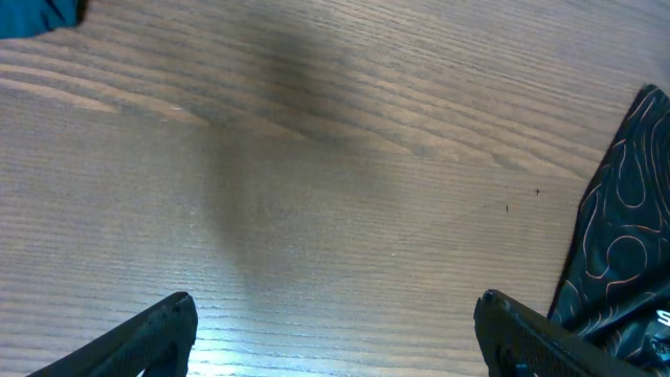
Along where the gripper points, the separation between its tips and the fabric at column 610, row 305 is 158 millimetres.
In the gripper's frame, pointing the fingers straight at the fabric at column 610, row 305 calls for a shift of 249 millimetres to the right and 157 millimetres down.
